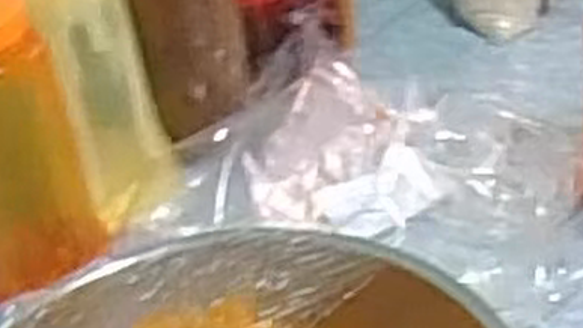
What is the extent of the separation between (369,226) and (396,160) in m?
0.048

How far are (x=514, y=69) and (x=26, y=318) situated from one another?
0.465 m

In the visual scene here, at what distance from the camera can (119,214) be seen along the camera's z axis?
80.3 centimetres

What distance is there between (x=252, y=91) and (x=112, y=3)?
147 millimetres

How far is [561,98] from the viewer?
2.912 feet

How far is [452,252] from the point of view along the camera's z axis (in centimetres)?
74.0

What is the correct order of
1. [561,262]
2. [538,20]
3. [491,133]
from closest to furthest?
[561,262] < [491,133] < [538,20]

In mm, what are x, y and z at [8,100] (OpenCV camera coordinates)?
(-165, -37, 686)

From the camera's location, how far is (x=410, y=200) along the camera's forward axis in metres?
0.768

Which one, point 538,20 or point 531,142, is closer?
point 531,142

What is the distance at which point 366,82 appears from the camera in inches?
35.76

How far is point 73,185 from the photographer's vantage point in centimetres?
74.0

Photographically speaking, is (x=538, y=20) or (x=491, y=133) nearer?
(x=491, y=133)

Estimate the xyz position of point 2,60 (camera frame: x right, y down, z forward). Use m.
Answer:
(-0.163, -0.058, 0.667)

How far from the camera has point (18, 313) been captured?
615 millimetres

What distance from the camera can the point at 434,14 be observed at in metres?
1.014

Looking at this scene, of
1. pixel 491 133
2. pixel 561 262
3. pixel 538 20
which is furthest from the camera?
pixel 538 20

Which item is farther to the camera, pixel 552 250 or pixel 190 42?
pixel 190 42

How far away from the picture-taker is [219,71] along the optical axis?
0.848m

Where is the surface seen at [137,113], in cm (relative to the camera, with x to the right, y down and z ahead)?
(-10.4, -3.4, 80.0)

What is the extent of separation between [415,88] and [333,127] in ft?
0.283

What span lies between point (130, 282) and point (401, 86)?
1.146 feet

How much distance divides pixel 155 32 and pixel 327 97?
13.5 centimetres
